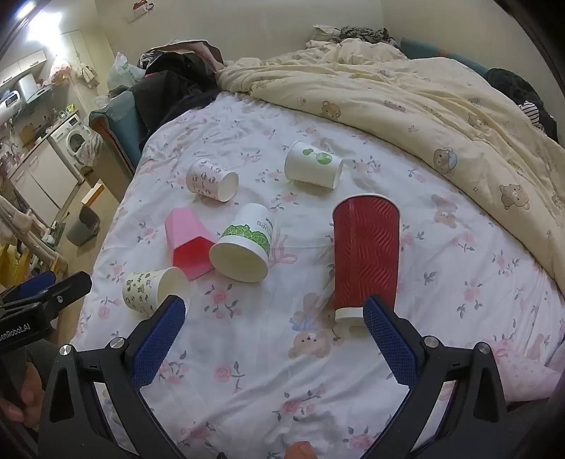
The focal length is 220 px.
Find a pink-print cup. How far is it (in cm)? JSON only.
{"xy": [212, 180], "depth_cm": 32.8}
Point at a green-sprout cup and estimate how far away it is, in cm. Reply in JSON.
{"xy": [313, 166], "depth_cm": 31.7}
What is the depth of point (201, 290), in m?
0.270
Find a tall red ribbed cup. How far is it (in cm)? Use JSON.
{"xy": [366, 252], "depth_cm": 19.8}
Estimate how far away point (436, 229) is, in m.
0.247
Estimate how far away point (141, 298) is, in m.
0.207
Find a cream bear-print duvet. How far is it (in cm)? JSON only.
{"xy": [424, 106], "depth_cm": 36.7}
